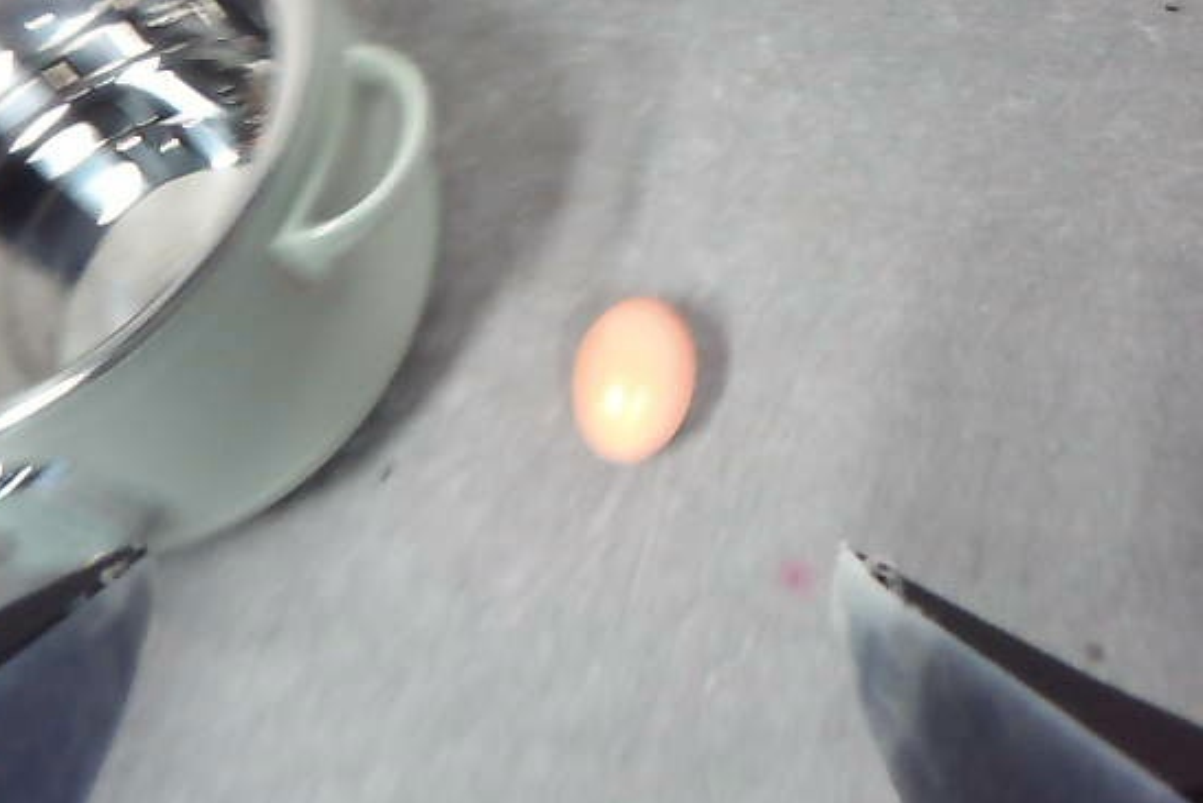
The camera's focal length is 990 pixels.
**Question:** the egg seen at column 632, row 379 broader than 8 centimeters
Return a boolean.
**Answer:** False

